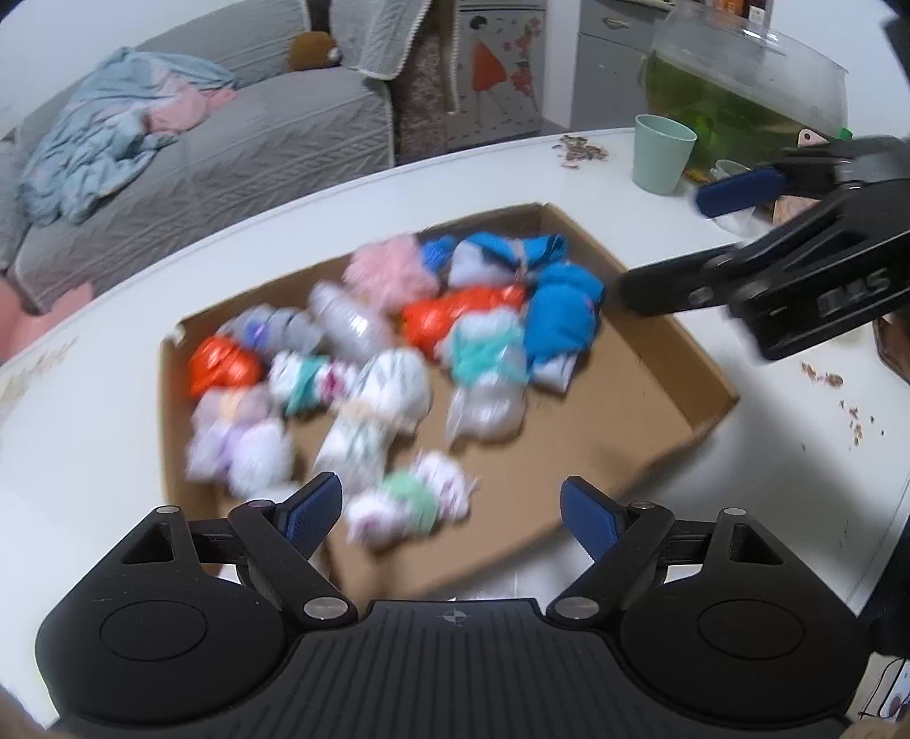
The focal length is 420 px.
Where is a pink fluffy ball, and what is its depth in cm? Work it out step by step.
Position in the image: (387, 273)
Edge pixels: (353, 292), (421, 259)
Span in the image = √((421 − 353)² + (292 − 259)²) = 76 px
Physical span ≈ 5.2 cm
Depth = focal length × physical span ÷ span in the image = 420 × 5.2 ÷ 76 = 28.7 cm
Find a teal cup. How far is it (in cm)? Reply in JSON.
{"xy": [665, 142], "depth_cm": 37.0}
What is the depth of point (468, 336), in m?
0.243
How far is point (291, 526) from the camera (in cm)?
9.7
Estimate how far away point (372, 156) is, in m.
1.049
